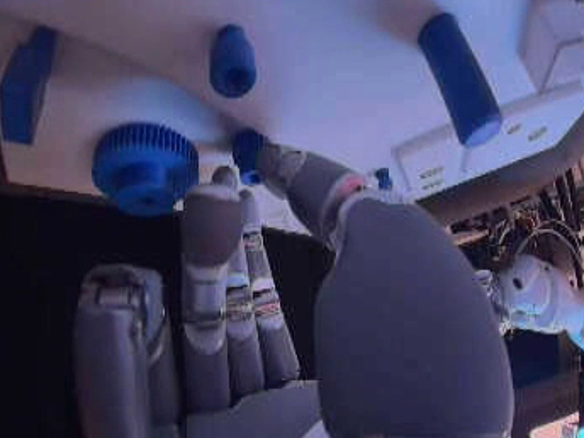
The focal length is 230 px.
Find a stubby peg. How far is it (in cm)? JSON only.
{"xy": [233, 63], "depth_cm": 5.0}
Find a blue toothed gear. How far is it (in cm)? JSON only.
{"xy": [145, 168], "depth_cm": 9.5}
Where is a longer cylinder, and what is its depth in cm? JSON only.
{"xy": [460, 77], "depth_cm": 5.4}
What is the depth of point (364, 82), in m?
0.09
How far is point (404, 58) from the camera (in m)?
0.07
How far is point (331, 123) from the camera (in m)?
0.11
